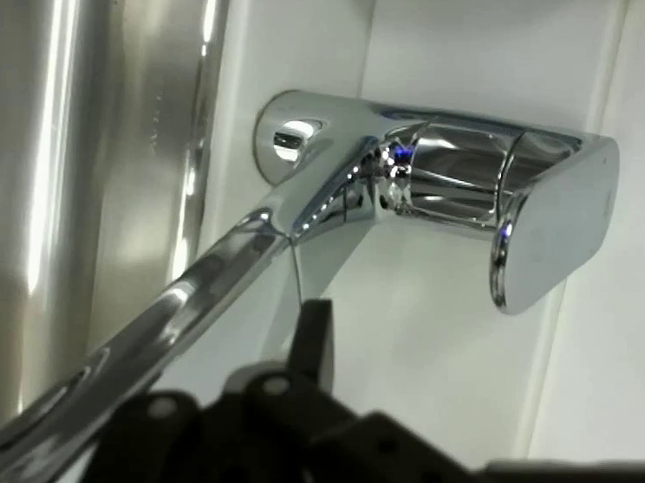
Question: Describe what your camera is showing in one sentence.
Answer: A shiny chrome faucet with a long spout and a flat handle stands against a white surface, with silvery metal on the left and dark gripper parts at the bottom.

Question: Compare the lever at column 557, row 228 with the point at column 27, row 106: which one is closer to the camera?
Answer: the lever at column 557, row 228

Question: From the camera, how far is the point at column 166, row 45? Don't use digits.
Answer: thirty-six centimetres

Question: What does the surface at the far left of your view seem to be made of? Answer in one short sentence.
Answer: It seems to be made of shiny, silvery metal.

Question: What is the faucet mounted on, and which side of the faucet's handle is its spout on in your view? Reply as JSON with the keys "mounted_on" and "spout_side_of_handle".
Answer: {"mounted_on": "white surface", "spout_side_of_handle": "left"}

